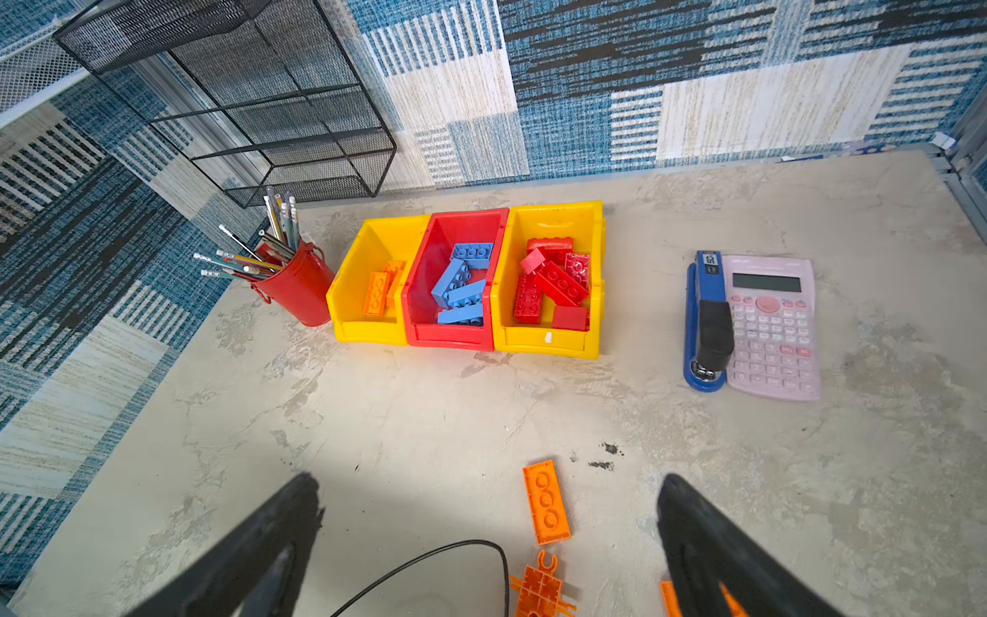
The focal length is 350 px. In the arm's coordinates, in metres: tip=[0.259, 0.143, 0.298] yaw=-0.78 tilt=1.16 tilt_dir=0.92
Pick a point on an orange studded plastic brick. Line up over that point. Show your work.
Orange studded plastic brick: at (550, 519)
Where the gripper would land: (576, 569)
Gap right in the picture ≈ -0.017 m
Gap up in the picture ≈ 0.037 m
Picture right, in the arm's axes = (cos(yaw), sin(yaw)) = (cos(-0.78), sin(-0.78)) = (0.711, -0.703)
Picture up, in the arm's axes = (-sin(yaw), cos(yaw)) = (0.703, 0.711)
Move = gap right × picture right + gap up × picture up = -0.017 × (0.711, -0.703) + 0.037 × (0.703, 0.711) = (0.014, 0.038) m
Goal = tip + move = (0.259, 0.143) + (0.014, 0.038) = (0.273, 0.181) m
Length of the move = √(0.014² + 0.038²) = 0.040 m
Lined up before moving (within 0.02 m)? 0.040 ≥ 0.02, so no
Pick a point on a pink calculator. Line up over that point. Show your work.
Pink calculator: at (772, 367)
Where the gripper would land: (576, 569)
Gap right in the picture ≈ 0.216 m
Gap up in the picture ≈ 0.145 m
Picture right, in the arm's axes = (cos(yaw), sin(yaw)) = (cos(-0.78), sin(-0.78)) = (0.711, -0.703)
Picture up, in the arm's axes = (-sin(yaw), cos(yaw)) = (0.703, 0.711)
Move = gap right × picture right + gap up × picture up = 0.216 × (0.711, -0.703) + 0.145 × (0.703, 0.711) = (0.256, -0.049) m
Goal = tip + move = (0.259, 0.143) + (0.256, -0.049) = (0.515, 0.094) m
Length of the move = √(0.256² + (-0.049)²) = 0.261 m
Lined up before moving (within 0.02 m)? 0.261 ≥ 0.02, so no
